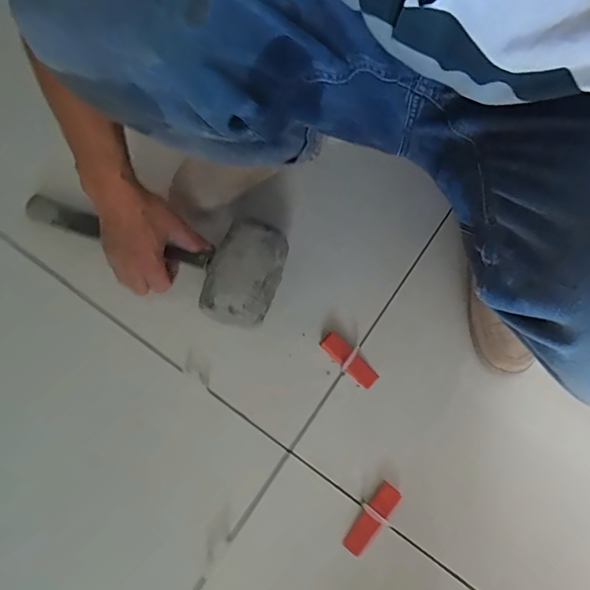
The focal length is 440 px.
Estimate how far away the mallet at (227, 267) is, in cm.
49.7
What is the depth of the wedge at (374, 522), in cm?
43.7
